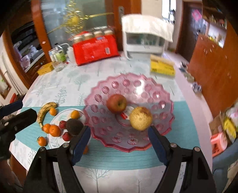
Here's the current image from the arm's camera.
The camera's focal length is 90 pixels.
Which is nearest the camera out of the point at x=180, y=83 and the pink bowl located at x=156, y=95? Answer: The pink bowl located at x=156, y=95.
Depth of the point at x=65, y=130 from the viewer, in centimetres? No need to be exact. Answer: 28 centimetres.
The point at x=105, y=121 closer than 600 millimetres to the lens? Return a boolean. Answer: True
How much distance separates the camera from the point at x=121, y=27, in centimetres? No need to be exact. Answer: 49 centimetres.
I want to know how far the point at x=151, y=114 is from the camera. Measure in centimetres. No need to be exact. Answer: 25 centimetres.
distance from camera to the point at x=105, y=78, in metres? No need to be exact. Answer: 0.44 metres.
